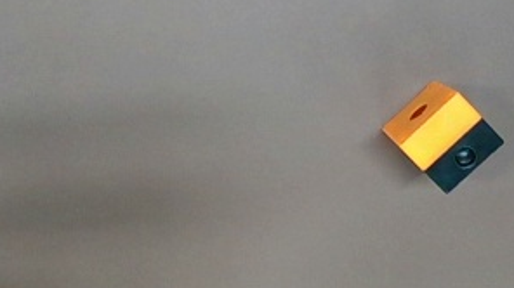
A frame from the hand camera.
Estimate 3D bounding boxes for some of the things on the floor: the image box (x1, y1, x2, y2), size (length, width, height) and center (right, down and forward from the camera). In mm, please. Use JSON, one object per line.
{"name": "orange and black block", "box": [384, 82, 504, 193], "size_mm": [74, 71, 75], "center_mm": [169, -14, 644]}

